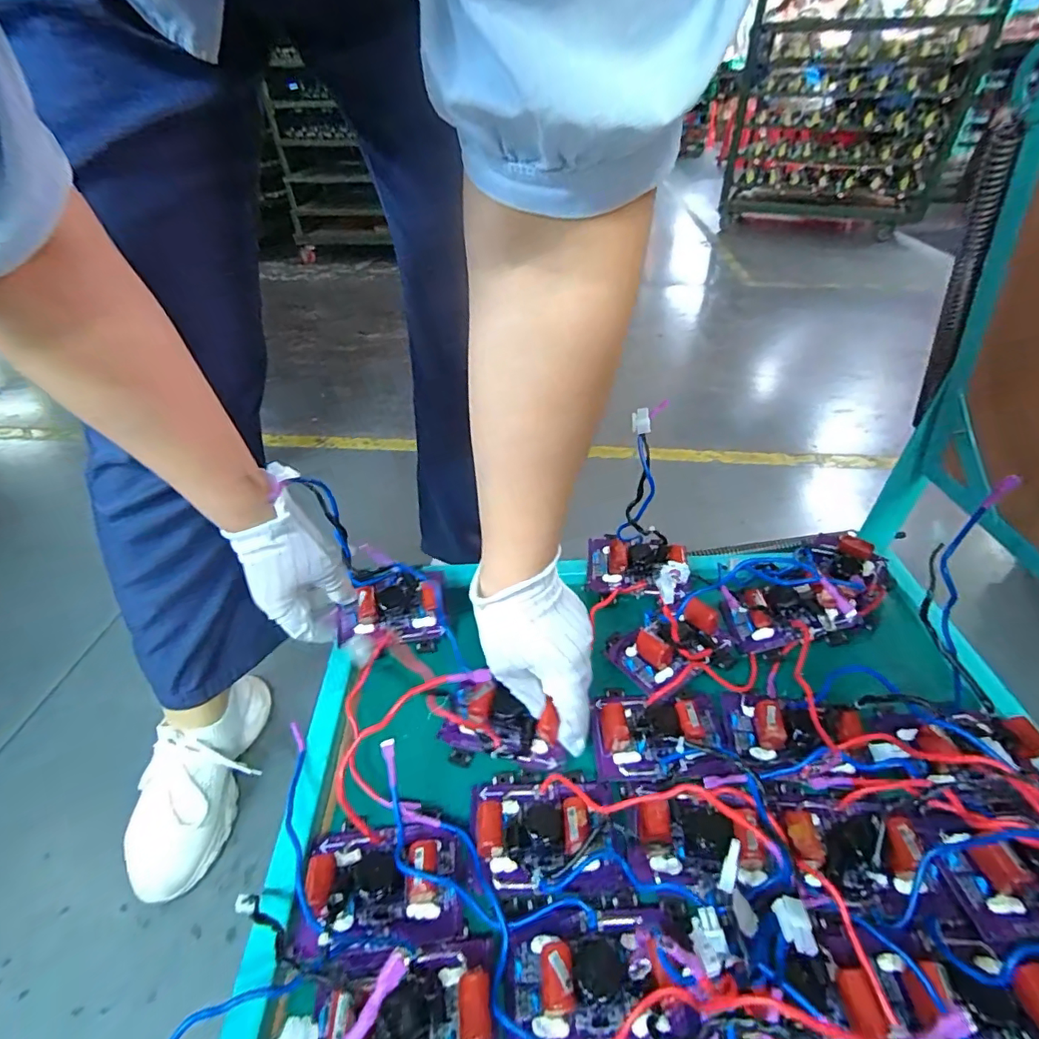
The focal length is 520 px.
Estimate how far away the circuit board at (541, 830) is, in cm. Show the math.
Opposite edges: (471, 826), (612, 826)
Actual size ≈ 9.3 cm
Size in pixels = 612 − 471 = 141 px
Distance from the camera = focal length × actual size / size in pixels = 520 × 9.3 / 141 = 34.3 cm
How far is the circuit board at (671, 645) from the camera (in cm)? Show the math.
Opposite edges: (609, 659), (722, 615)
Actual size ≈ 10.3 cm
Size in pixels = √((722 − 609)² + (659 − 615)²) = 121 px
Distance from the camera = focal length × actual size / size in pixels = 520 × 10.3 / 121 = 44.3 cm
